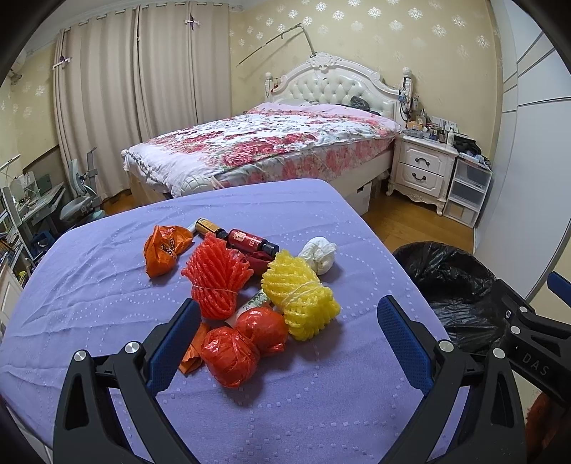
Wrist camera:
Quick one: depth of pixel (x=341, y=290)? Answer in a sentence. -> Looking through the camera, pixel (x=341, y=290) is about 0.23 m away.
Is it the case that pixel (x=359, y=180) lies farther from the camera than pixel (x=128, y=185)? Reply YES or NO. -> NO
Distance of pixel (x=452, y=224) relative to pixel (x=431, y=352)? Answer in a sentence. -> The distance of pixel (x=431, y=352) from pixel (x=452, y=224) is about 1.87 m.
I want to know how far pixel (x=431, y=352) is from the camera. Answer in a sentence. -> Pixel (x=431, y=352) sits 0.06 m from the camera.
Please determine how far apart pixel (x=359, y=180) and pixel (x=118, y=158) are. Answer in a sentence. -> The actual distance between pixel (x=359, y=180) and pixel (x=118, y=158) is close to 2.63 m.
